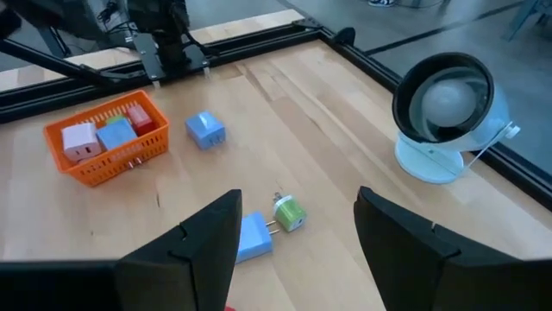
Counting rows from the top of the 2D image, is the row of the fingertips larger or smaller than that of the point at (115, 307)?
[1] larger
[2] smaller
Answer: 2
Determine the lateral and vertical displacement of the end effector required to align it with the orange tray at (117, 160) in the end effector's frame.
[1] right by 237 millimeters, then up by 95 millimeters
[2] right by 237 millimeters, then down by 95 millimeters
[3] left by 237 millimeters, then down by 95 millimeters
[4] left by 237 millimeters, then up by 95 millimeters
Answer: 3
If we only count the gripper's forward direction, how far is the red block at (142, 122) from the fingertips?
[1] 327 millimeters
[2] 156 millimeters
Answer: 1
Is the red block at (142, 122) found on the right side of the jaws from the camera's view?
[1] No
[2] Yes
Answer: 1
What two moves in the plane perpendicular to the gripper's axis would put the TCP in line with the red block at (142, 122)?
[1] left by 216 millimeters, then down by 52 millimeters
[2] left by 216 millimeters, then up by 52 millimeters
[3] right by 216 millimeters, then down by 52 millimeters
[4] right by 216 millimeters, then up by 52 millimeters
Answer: 1
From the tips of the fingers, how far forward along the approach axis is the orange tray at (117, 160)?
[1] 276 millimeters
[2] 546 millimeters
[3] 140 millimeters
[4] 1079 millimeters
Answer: 1
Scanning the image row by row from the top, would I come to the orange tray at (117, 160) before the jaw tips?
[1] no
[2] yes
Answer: 2
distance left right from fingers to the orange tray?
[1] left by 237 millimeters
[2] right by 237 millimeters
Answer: 1
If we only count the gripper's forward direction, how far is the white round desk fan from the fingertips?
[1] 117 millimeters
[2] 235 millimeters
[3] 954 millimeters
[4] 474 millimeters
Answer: 2
